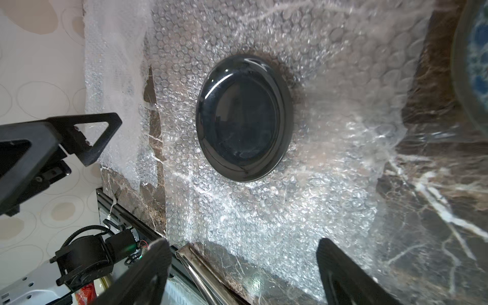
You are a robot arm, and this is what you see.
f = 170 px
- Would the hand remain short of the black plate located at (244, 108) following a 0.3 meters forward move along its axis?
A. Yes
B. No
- B
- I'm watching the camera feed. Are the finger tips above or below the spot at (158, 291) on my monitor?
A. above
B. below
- A
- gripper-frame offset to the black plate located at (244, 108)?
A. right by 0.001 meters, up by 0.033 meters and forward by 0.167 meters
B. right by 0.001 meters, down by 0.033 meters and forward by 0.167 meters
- A
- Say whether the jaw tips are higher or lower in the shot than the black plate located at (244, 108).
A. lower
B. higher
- A
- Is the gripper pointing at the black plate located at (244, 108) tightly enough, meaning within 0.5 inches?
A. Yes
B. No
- B
